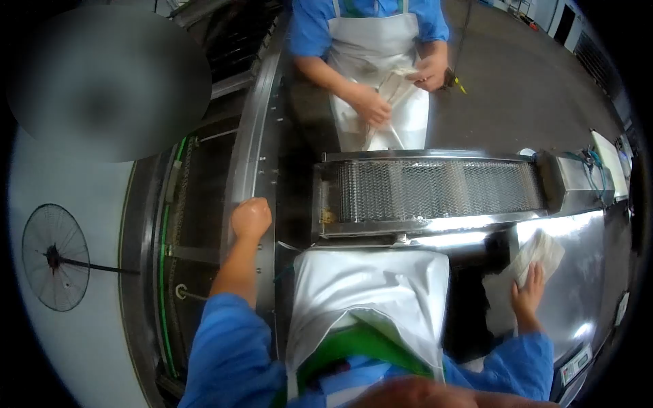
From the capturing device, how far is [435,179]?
471mm

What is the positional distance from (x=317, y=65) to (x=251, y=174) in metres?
0.37

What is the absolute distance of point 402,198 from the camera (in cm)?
47.6

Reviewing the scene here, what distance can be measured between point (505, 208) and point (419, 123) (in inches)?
15.79

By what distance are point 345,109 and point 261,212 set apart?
1.436 ft

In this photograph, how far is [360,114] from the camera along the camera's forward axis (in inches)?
20.94

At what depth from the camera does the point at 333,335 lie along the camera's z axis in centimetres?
29.7

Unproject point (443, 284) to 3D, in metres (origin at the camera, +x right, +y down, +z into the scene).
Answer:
(0.341, 0.234, 0.503)

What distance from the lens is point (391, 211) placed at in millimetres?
472

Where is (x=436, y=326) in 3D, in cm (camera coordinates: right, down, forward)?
(28.0, 30.9, 40.7)

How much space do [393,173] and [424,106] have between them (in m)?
0.34

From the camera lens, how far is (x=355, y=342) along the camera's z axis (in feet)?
0.95

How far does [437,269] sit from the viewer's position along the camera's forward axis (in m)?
0.53

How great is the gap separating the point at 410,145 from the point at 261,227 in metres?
0.54

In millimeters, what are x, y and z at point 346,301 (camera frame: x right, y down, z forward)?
(52, 252, 498)

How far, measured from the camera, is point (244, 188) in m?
0.49

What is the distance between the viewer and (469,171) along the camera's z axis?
45.5 cm

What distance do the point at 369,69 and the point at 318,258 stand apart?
611 mm
